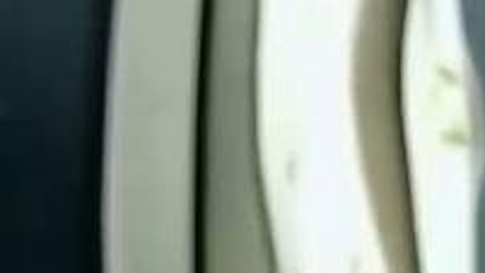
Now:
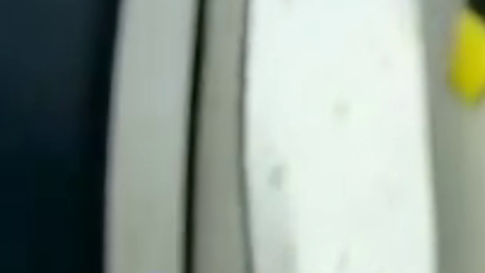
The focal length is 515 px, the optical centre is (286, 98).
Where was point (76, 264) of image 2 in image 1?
[65, 254]
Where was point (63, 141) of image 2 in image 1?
[55, 116]
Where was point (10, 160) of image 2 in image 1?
out of view
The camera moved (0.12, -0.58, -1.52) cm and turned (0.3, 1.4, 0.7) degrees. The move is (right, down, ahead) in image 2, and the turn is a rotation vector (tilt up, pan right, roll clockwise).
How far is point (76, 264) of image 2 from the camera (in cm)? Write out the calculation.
In image 1: (65, 254)
Lens distortion: too large to triangulate
Estimated depth ≈ 12.7 cm
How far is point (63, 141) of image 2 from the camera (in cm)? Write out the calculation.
In image 1: (55, 116)
Lens distortion: too large to triangulate
Estimated depth ≈ 13.0 cm
